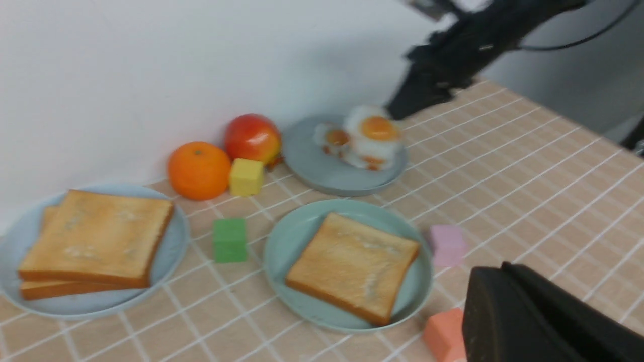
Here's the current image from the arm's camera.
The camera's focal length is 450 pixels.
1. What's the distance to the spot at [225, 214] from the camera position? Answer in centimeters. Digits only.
57.5
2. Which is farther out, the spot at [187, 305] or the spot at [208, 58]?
spot at [208, 58]
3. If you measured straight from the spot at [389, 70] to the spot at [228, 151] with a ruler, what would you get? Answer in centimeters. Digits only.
32.3
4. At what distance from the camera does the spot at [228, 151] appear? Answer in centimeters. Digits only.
60.6
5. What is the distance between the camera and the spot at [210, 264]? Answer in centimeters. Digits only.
51.4
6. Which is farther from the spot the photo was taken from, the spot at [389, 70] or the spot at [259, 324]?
spot at [389, 70]
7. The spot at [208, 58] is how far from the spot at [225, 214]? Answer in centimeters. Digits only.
19.2
